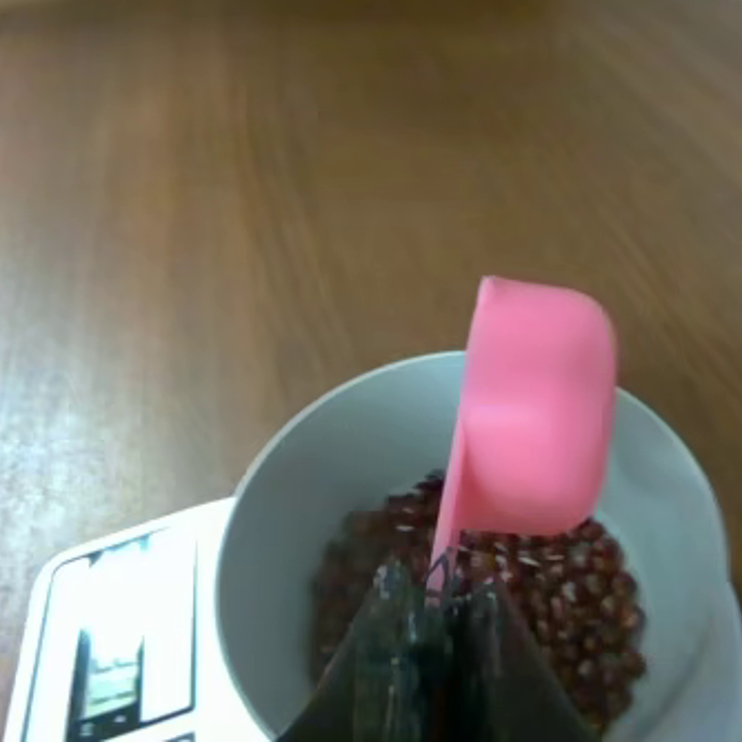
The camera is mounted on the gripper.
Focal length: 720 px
the pink measuring spoon width (real) - 2.5 centimeters
